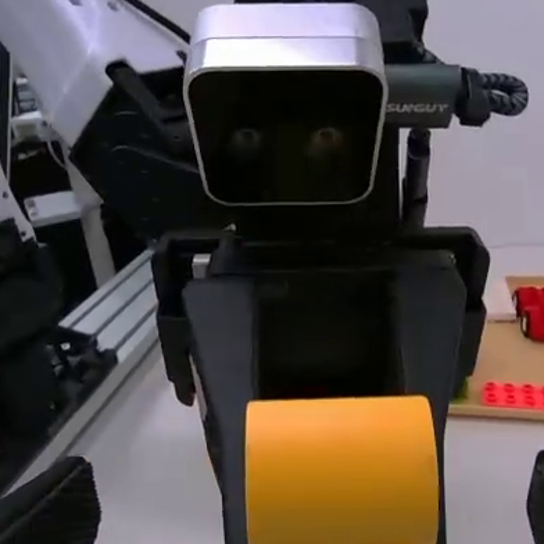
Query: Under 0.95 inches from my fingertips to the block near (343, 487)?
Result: Yes.
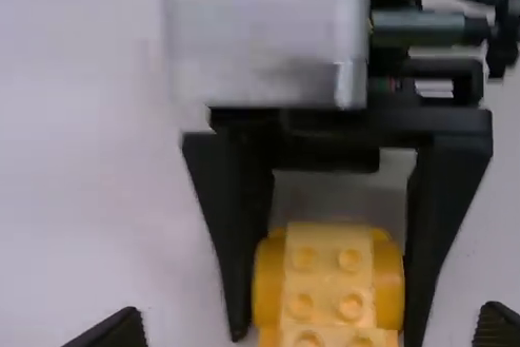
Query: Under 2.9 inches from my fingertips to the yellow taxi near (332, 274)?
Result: Yes.
